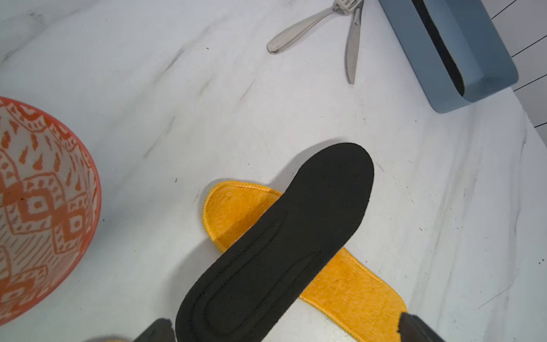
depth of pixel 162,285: 192 mm
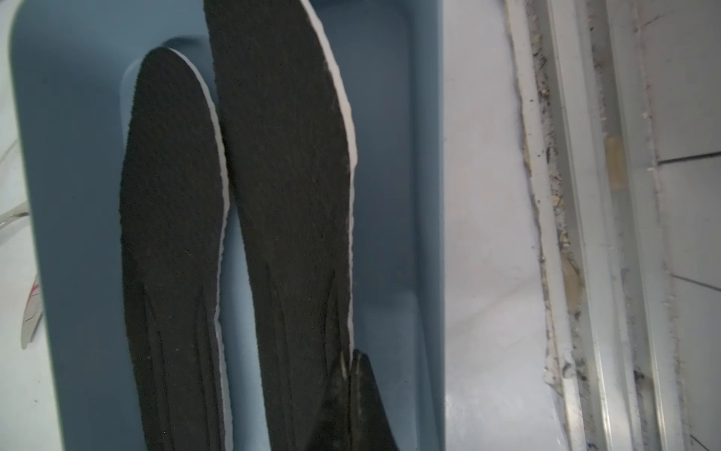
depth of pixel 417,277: 116 mm
